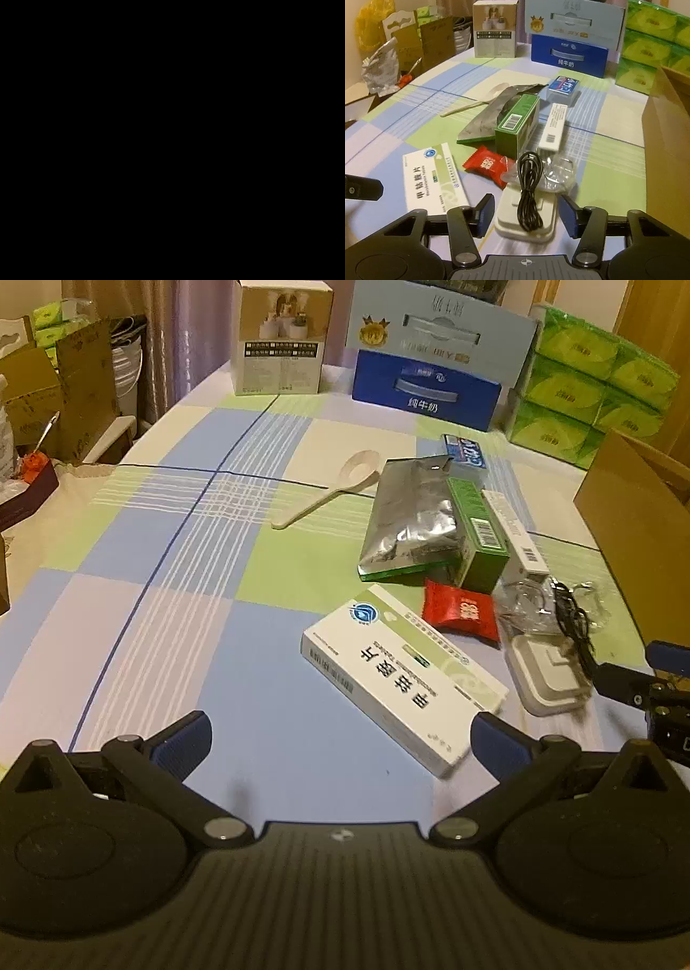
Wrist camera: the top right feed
If I'm looking through this camera, how far away is the green box at 520,124 in mm?
267 mm.

What distance is the white carton at 497,29 from the camera at in mm?
557 mm.

Say whether the white medicine box at 432,176 is located less than 380 mm from the camera that shot this. (Y/N)
Y.

What depth does the camera see the red candy packet at 487,164 at in mm?
260 mm.

Which is nearer in depth, the surface at 417,153 or the surface at 408,140?
The surface at 417,153.

What's the depth of the surface at 449,267 in this frame in mm?
52 mm.

Measure how much further back the surface at 418,22 is relative to the surface at 637,1. [mm]
893 mm.

Please tell me the depth of the surface at 491,110 as seen from the camera. [mm]
304 mm.

